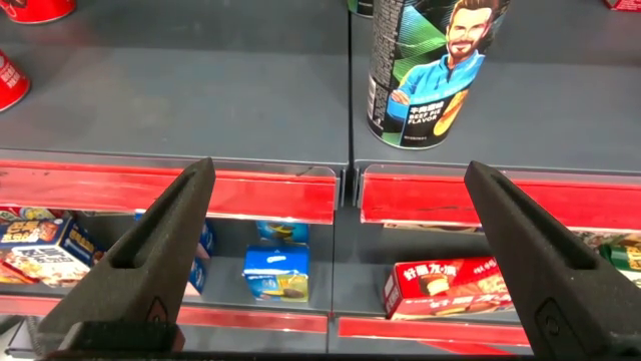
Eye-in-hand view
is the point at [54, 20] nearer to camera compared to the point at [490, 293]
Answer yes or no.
yes
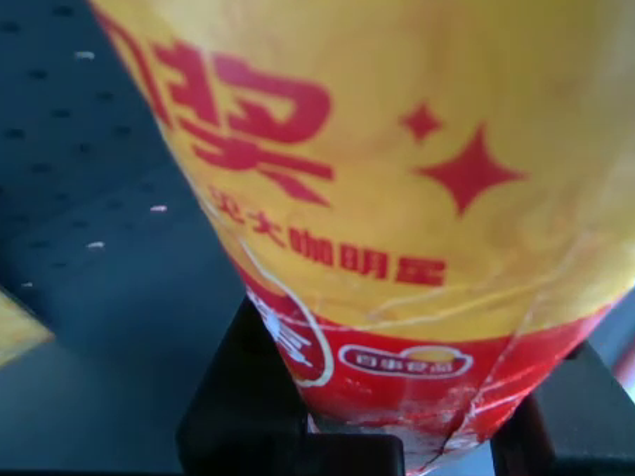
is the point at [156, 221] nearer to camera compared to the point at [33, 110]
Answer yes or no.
no
